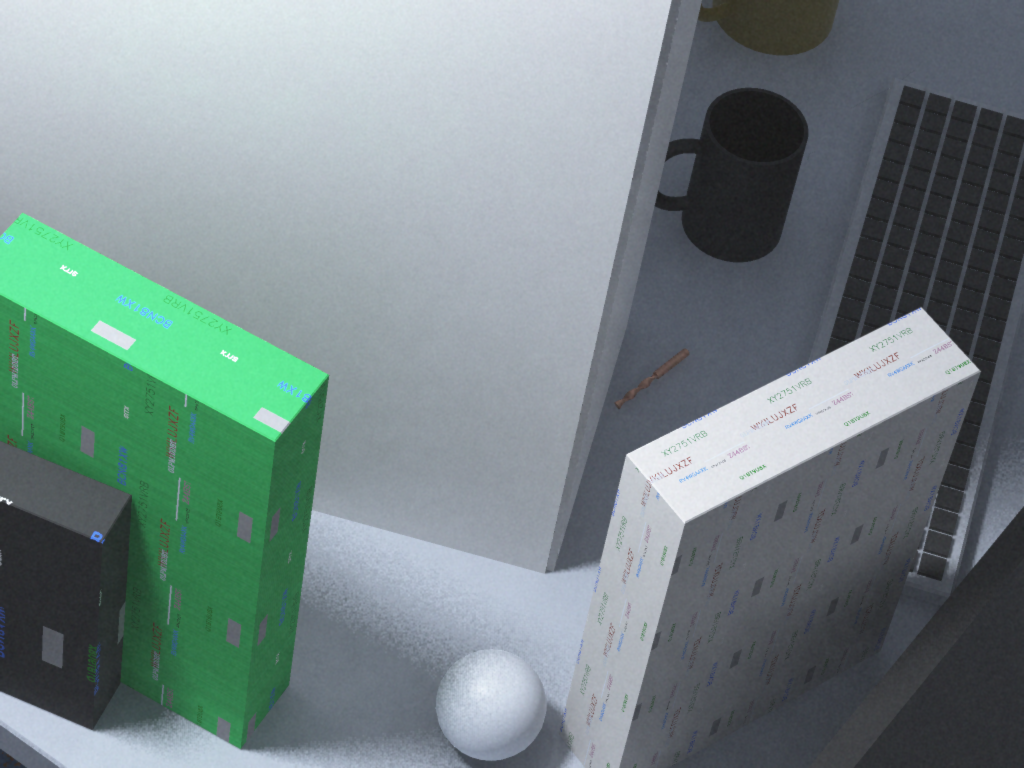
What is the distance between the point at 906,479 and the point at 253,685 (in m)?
0.402

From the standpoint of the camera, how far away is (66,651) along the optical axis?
2086 mm

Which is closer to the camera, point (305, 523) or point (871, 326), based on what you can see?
point (305, 523)

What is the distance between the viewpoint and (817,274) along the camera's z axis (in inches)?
95.88

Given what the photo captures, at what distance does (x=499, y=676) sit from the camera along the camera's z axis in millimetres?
2119

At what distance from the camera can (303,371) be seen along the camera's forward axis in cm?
193.6

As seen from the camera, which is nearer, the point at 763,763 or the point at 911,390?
the point at 911,390

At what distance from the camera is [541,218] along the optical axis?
2.001 meters

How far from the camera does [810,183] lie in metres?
2.487

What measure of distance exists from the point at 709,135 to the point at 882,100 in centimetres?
22.6

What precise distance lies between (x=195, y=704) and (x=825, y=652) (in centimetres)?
38.7

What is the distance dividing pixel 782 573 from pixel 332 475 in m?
0.321

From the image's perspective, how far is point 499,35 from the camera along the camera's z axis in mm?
1899

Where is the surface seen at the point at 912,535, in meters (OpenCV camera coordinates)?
(0.240, 0.091, 2.139)

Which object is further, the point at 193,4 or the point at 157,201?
the point at 157,201

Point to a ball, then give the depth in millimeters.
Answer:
[491, 704], 2113 millimeters

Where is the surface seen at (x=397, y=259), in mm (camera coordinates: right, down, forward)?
(-66, -72, 2057)

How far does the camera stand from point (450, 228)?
6.646ft
